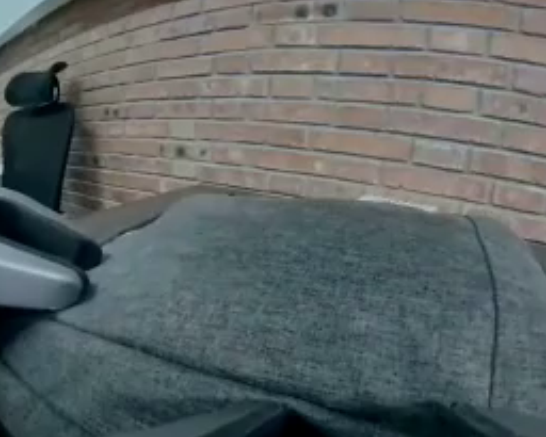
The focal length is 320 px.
Question: How far are the spot at pixel (333, 116) and the brick wall at (429, 62) from each other?
A: 16 centimeters B: 23 centimeters
Answer: B: 23 centimeters

Question: How far are the spot at pixel (182, 84) and the spot at pixel (105, 222) from each other?
A: 87 centimeters B: 49 centimeters C: 155 centimeters
Answer: B: 49 centimeters

Question: How far are the spot at pixel (186, 120) and the spot at pixel (367, 433) from each other?
A: 96 centimeters B: 37 centimeters C: 59 centimeters
Answer: A: 96 centimeters

Question: How far are the spot at pixel (495, 154) and the spot at pixel (248, 96) from each other?
A: 59 centimeters B: 180 centimeters C: 103 centimeters
Answer: A: 59 centimeters

Question: Give me the range from the camera to the brick wall at (429, 62).
A: 38 centimeters B: 56 centimeters
Answer: B: 56 centimeters

Question: Of the spot at pixel (182, 84) and the spot at pixel (333, 116), which one is farther from the camera?
A: the spot at pixel (182, 84) B: the spot at pixel (333, 116)
Answer: A: the spot at pixel (182, 84)

Question: How far is the spot at pixel (495, 154) from me, looking through this camera?
A: 52 centimeters B: 95 centimeters
Answer: A: 52 centimeters

